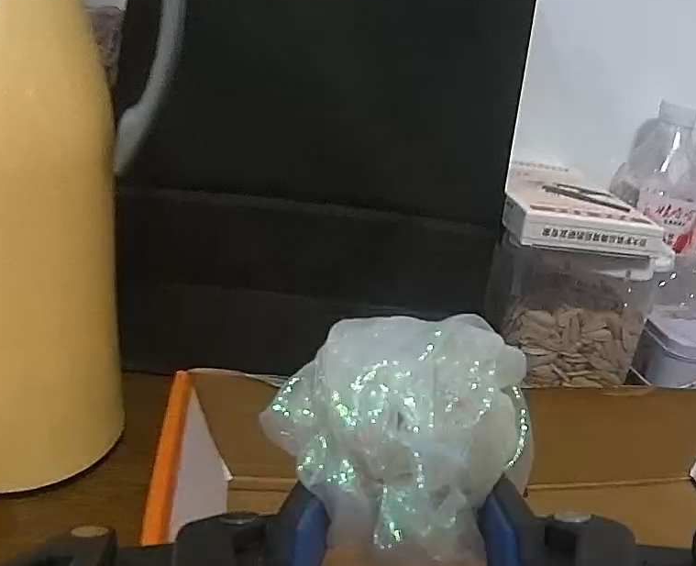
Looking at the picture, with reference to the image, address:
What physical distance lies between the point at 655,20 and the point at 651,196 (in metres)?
0.153

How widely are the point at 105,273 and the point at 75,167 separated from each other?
0.220 feet

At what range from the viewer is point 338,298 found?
1.494 ft

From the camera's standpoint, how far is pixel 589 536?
95 millimetres

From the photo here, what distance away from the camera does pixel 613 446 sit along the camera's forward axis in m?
0.374

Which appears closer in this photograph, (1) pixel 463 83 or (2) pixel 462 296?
(1) pixel 463 83

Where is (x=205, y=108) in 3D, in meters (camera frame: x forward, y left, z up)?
(0.416, 0.090, 0.110)

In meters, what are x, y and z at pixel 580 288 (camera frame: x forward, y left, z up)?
(0.445, -0.156, -0.003)

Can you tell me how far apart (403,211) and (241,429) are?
6.98 inches

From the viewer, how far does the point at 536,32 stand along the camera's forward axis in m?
0.508

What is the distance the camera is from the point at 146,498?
13.34 inches

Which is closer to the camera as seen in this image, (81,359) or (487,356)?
(487,356)

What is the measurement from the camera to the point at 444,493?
11.9 centimetres

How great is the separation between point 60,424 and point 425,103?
282mm

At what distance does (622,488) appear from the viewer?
0.384 meters

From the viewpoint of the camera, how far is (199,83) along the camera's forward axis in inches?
16.20

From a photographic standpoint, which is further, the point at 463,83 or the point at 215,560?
the point at 463,83

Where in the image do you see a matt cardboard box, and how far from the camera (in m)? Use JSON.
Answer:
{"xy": [624, 433], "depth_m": 0.371}
